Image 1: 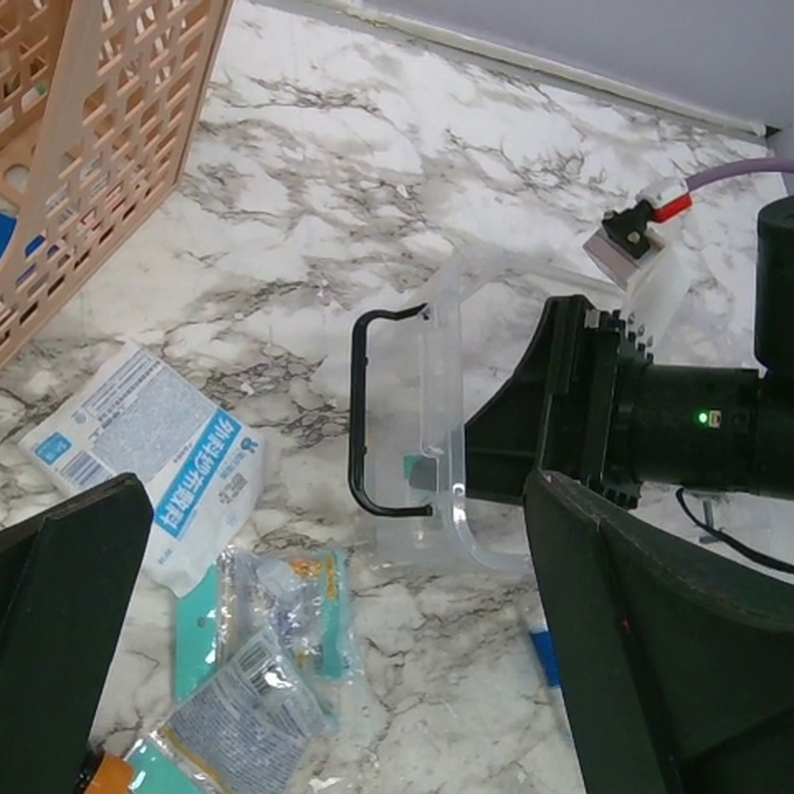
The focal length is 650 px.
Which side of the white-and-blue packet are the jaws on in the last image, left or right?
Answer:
right
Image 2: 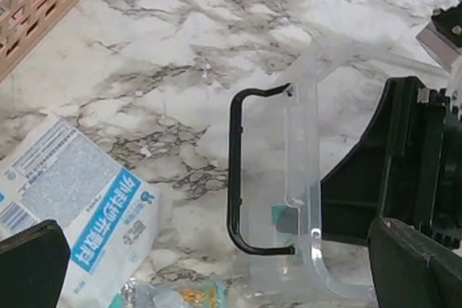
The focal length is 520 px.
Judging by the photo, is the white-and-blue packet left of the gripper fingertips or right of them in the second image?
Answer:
left
